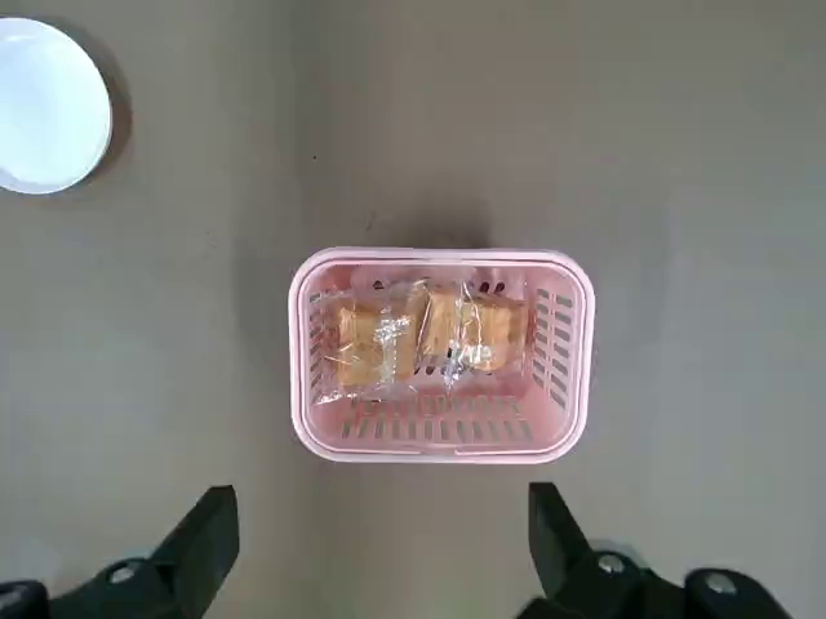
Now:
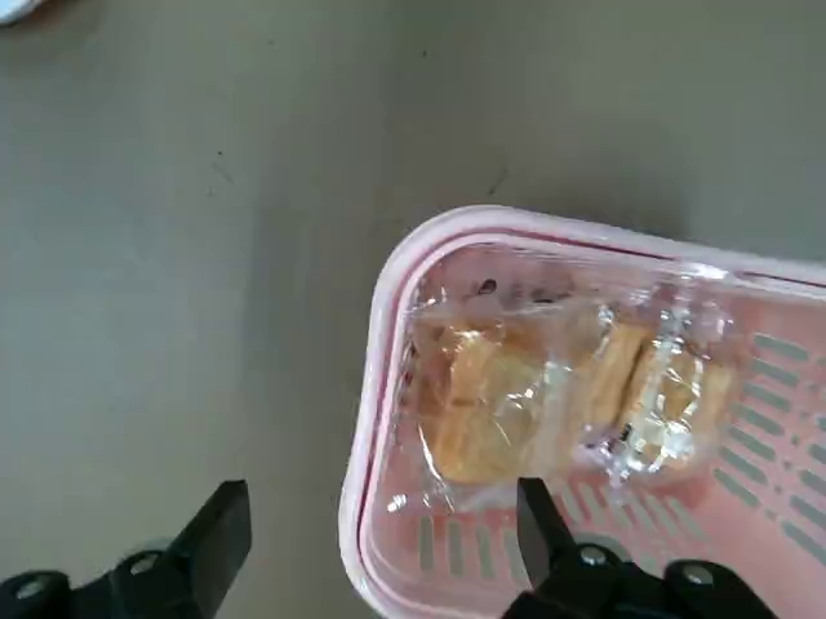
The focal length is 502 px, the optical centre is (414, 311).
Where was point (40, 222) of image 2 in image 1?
[109, 287]
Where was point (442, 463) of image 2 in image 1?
[338, 377]
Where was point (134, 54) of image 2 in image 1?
[151, 183]
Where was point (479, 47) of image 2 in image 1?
[346, 147]
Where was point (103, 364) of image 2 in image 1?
[157, 366]
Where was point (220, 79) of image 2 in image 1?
[201, 189]
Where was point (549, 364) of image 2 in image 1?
[383, 320]
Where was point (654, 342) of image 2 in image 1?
[456, 301]
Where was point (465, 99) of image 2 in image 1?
[344, 178]
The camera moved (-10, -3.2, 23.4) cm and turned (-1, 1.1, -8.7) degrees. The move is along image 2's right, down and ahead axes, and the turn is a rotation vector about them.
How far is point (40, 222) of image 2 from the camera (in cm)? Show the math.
Match in image 1: (109, 287)
Lens distortion: small
With the camera's turn undone = (109, 287) rotated by (1, -1.1, 8.7) degrees = (103, 231)
Parallax in x = 103 − 40 = 63 px
Pixels from centre = 103 − 414 = -311 px
Depth = (focal length × move right − pixels from centre × move ahead) ÷ parallax = (502 × (-10) − (-311) × 23.4) ÷ 63 = (-5020 − (-7277.4)) ÷ 63 = 2257.4 ÷ 63 = 35.8 cm
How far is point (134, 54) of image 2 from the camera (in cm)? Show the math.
Match in image 1: (151, 183)
Lens distortion: small
With the camera's turn undone = (151, 183) rotated by (1, -1.1, 8.7) degrees = (161, 133)
Parallax in y = 133 − 54 = 79 px
Pixels from centre = 133 − 311 = -178 px
Depth = (focal length × move down − pixels from centre × move ahead) ÷ parallax = (502 × (-3.2) − (-178) × 23.4) ÷ 79 = (-1606.4 − (-4165.2)) ÷ 79 = 2558.8 ÷ 79 = 32.4 cm
